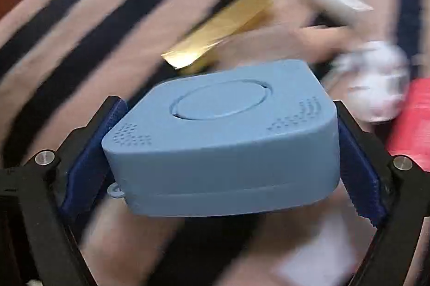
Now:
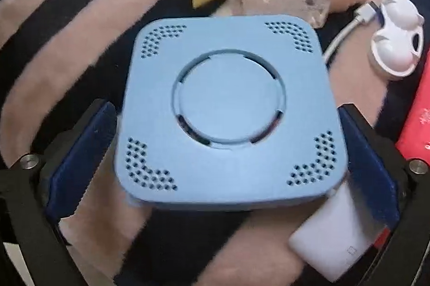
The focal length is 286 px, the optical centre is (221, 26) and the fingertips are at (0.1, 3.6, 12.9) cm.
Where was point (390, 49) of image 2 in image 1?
[370, 98]
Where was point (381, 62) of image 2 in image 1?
[362, 110]
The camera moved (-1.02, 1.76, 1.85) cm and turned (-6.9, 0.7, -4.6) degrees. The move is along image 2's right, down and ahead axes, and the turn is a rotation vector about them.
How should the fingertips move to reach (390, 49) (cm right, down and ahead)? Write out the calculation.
Match in image 1: (370, 98)
Lens distortion: too large to triangulate
Depth by eye ≈ 13.7 cm
Right of the camera ≈ 9.3 cm
Down from the camera ≈ 1.3 cm
Offset = (right, down, depth) - fingertips = (9.3, 1.3, 13.7) - (0.1, 3.6, 12.9) = (9.2, -2.3, 0.8) cm
Between the fingers? no
